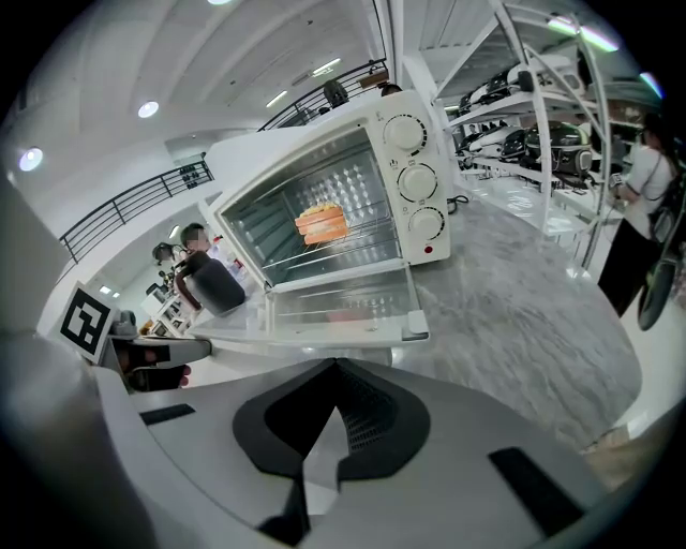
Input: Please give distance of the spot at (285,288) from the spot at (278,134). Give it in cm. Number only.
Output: 433.3
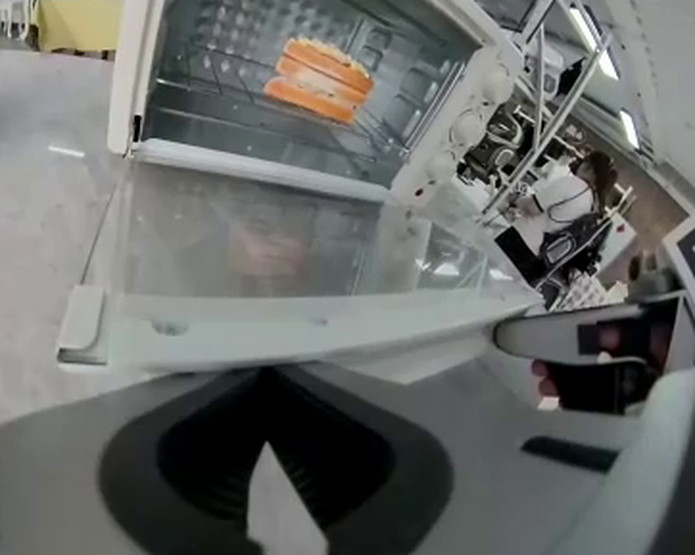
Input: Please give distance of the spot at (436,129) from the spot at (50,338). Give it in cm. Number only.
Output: 41.1
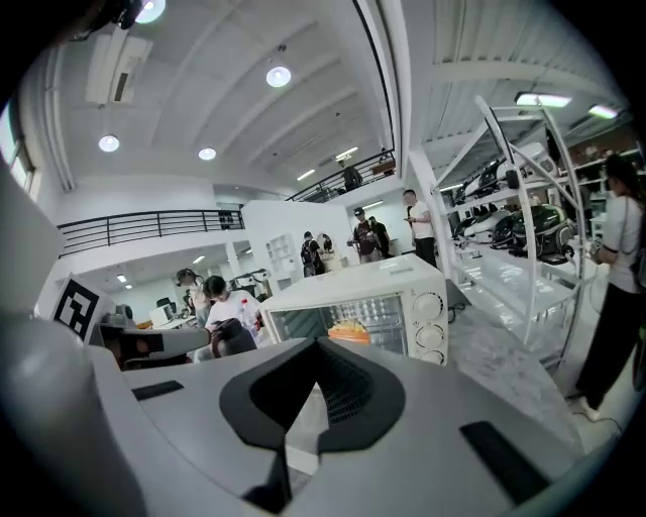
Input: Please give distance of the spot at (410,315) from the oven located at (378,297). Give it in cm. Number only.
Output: 7.0
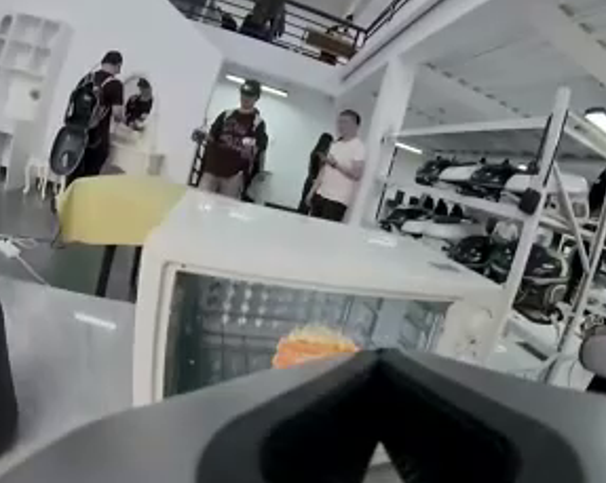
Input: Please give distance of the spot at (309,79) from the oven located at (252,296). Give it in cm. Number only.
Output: 532.3
